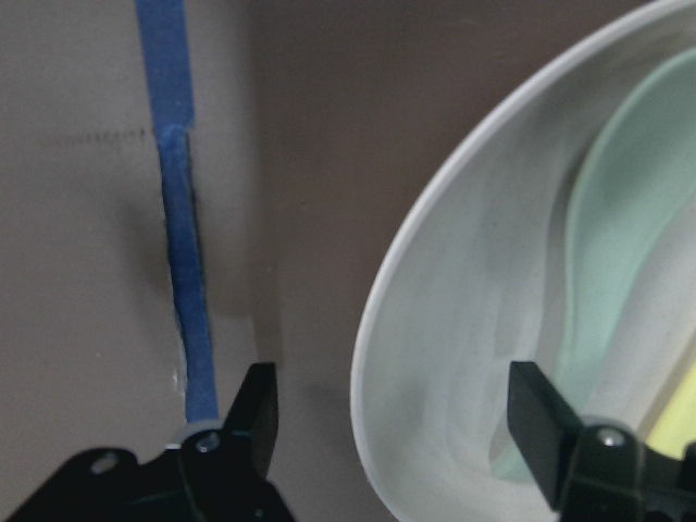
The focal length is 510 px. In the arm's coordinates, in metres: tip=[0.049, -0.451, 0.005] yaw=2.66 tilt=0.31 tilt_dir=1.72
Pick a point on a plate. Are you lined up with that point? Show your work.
Plate: at (457, 359)
Spot straight below the gripper: (388, 370)
Error right in the image ≈ 0.024 m
Error up in the image ≈ 0.000 m
Image right, in the arm's axes = (cos(yaw), sin(yaw)) = (cos(2.66), sin(2.66)) = (-0.886, 0.463)
Image up, in the arm's axes = (-sin(yaw), cos(yaw)) = (-0.463, -0.886)
Move = error right × image right + error up × image up = 0.024 × (-0.886, 0.463) + 0.000 × (-0.463, -0.886) = (-0.021, 0.011) m
Target = tip + move = (0.049, -0.451) + (-0.021, 0.011) = (0.028, -0.440) m
Length of the move = √((-0.021)² + 0.011²) = 0.024 m
Lined up (within 0.02 m)? 0.024 ≥ 0.02, so no
